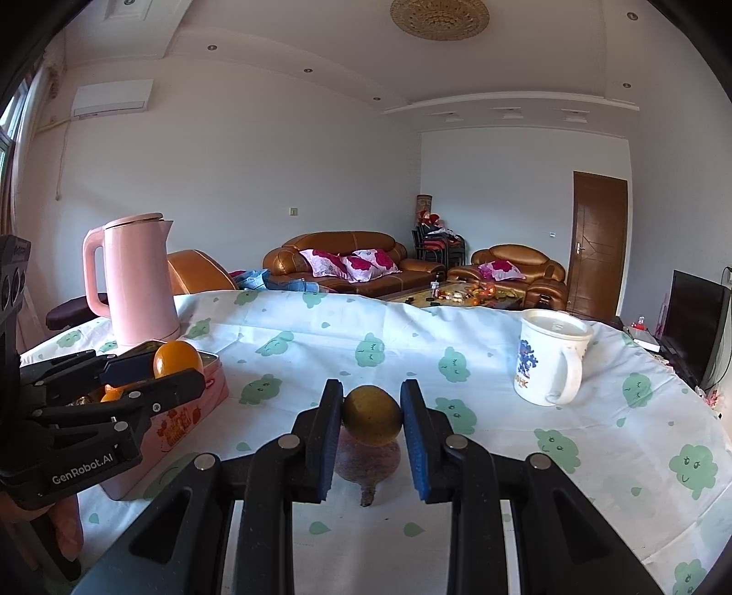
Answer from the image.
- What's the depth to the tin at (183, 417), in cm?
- 21.3 cm
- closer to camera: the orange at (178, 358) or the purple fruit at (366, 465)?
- the orange
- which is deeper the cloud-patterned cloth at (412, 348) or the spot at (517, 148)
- the spot at (517, 148)
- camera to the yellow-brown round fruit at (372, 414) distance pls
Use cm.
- 10.6 cm
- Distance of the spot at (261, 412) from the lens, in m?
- 0.265 m
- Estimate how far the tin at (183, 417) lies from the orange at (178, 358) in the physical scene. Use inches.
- 4.7 in
